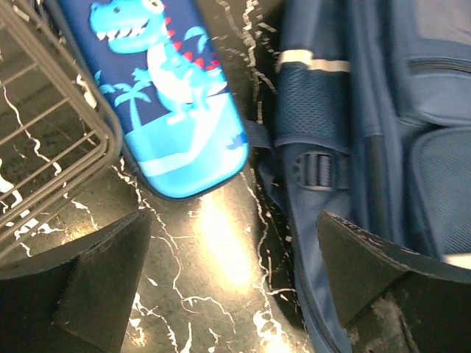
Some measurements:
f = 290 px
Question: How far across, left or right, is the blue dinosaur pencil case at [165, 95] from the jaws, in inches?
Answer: left 2.0

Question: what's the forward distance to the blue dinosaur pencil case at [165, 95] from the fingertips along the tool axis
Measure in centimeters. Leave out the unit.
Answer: 10.4

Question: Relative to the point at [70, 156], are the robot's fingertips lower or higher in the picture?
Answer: lower

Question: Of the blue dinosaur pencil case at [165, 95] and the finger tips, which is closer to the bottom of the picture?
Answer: the finger tips

